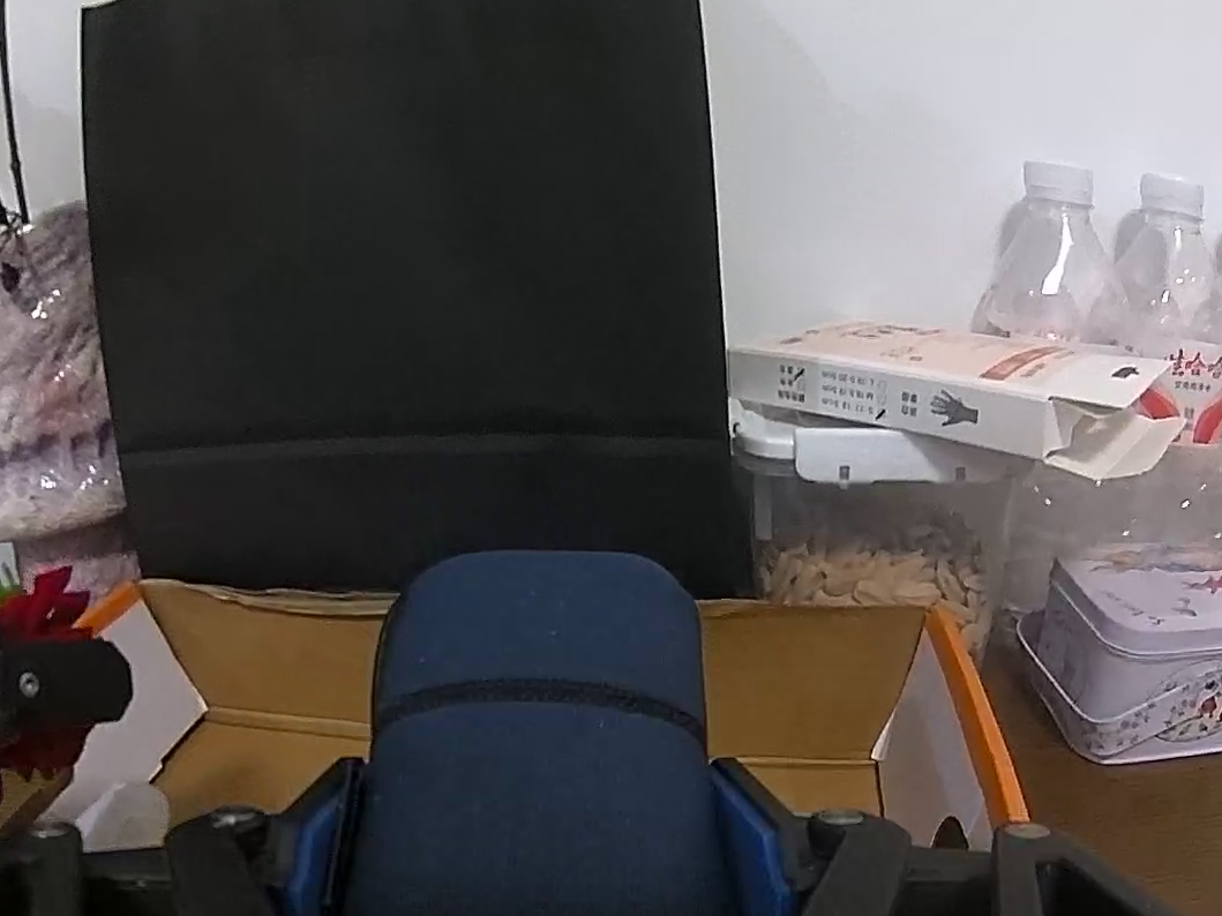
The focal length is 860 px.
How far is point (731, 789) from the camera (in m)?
0.122
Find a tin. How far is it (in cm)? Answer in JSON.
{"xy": [1160, 663], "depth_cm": 26.0}
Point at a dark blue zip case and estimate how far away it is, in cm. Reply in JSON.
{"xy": [537, 721], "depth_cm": 12.8}
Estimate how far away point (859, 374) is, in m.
0.274
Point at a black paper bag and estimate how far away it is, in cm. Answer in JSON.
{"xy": [410, 225], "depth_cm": 27.5}
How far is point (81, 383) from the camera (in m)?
0.336
